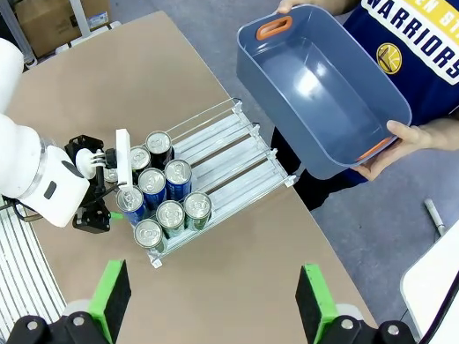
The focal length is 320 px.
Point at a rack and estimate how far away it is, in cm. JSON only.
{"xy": [237, 168], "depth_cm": 75.0}
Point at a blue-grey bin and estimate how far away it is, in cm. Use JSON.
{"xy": [329, 98], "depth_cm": 55.6}
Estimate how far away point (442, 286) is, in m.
0.70
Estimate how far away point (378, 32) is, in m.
0.53
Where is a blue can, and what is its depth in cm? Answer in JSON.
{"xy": [178, 169], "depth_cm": 59.7}
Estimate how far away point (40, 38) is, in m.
1.71
